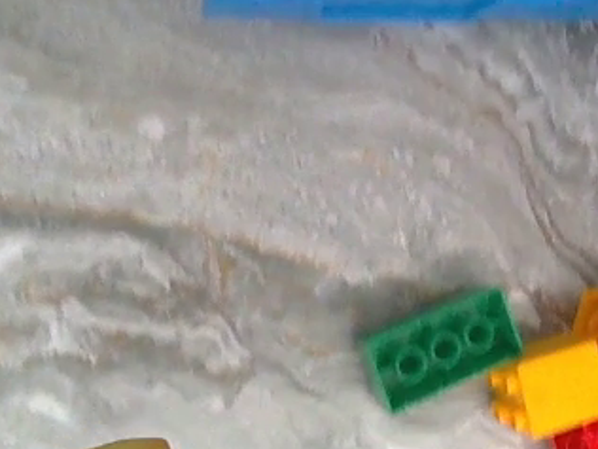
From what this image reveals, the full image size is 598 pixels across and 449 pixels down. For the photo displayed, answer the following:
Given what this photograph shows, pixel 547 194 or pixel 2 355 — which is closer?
pixel 2 355

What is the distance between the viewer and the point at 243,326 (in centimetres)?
31.4

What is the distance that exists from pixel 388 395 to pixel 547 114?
0.150m

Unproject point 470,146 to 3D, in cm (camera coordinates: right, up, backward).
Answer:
(7.8, 3.5, -33.3)

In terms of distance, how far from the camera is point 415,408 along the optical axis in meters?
0.325

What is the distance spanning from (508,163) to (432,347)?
95mm

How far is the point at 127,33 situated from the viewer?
30.9 cm

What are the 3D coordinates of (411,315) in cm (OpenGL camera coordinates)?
(5.0, -4.0, -32.6)

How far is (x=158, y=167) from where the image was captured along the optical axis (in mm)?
310

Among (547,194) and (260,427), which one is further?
(547,194)

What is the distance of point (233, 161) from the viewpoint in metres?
0.315

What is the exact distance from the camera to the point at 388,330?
301mm

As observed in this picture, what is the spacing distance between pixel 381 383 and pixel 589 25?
0.650ft

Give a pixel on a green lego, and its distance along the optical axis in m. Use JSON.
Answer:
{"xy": [441, 347], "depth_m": 0.309}

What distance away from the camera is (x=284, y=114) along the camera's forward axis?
319mm

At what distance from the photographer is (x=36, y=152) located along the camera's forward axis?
30.2cm

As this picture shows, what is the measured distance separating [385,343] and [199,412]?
8.0 cm

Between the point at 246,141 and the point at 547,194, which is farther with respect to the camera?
the point at 547,194
